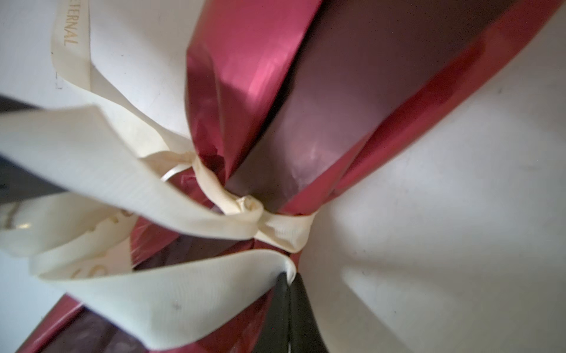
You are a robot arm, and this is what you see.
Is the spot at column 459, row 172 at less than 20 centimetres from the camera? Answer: Yes.
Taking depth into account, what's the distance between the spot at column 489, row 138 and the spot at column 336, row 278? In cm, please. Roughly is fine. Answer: They're about 9 centimetres apart.
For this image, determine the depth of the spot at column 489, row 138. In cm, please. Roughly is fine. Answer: 8 centimetres, roughly.
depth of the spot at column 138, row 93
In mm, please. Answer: I'd estimate 155 millimetres.
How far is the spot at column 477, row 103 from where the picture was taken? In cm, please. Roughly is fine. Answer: That's 8 centimetres.
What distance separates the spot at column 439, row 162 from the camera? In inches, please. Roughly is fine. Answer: The depth is 3 inches.
